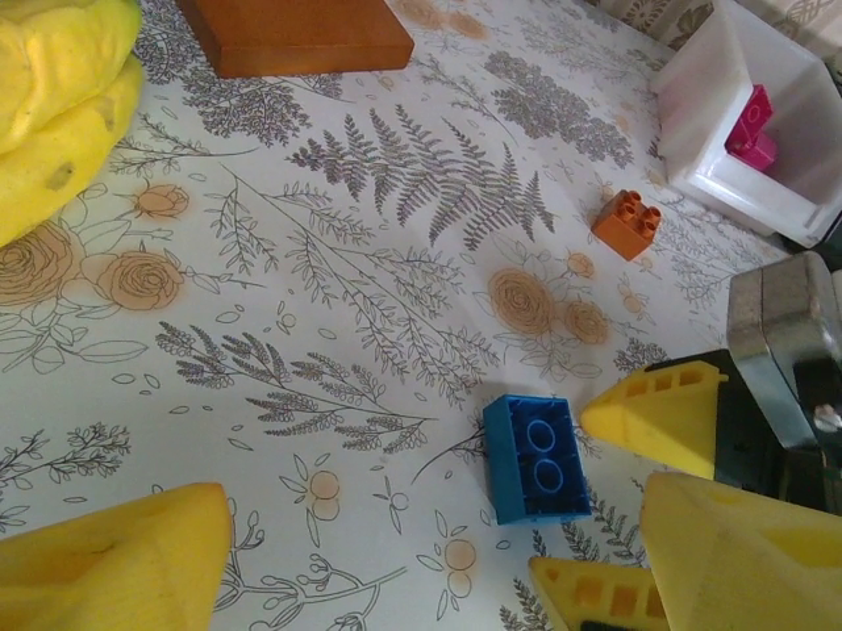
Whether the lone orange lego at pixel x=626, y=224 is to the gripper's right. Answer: Yes
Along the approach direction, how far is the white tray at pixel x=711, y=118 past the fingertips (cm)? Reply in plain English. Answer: Roughly 30.9 cm ahead of the tips.
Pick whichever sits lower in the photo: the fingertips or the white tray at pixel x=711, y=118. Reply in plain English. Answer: The fingertips are lower in the photo.
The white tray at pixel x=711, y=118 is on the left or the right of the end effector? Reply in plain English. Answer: That's right.
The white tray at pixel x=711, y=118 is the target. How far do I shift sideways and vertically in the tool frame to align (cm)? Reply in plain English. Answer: Move the gripper 19.5 cm right and 4.1 cm up.
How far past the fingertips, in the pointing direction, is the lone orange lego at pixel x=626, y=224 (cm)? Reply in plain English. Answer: 23.2 cm or so.
